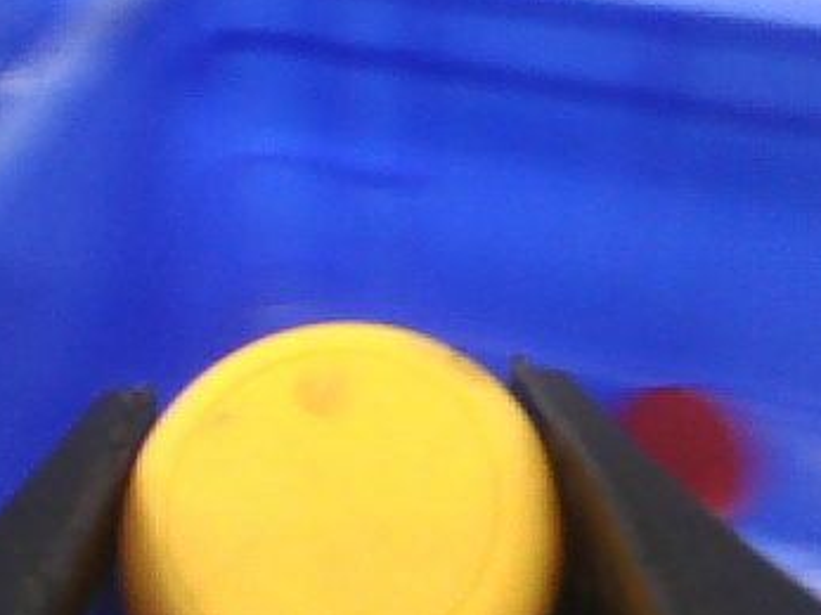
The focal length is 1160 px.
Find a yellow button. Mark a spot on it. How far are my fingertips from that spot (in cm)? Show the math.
Where the fingertips would meet: pixel (339, 468), depth ~ 11.7 cm
Yellow button: pixel (341, 519), depth ~ 8.9 cm
Ahead = object depth - fingertip depth = 8.9 - 11.7 = -2.8 cm
Right of the fingertips ~ -0.1 cm
Down from the fingertips ~ -0.4 cm
Total distance = sqrt(ahead**2 + right**2 + down**2) = sqrt((-2.8)**2 + (-0.1)**2 + (-0.4)**2) = 2.8 cm
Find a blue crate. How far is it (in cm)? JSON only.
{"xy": [772, 192], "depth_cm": 31.5}
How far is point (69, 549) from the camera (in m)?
0.083
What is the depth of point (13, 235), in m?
0.273
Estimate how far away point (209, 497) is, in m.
0.090
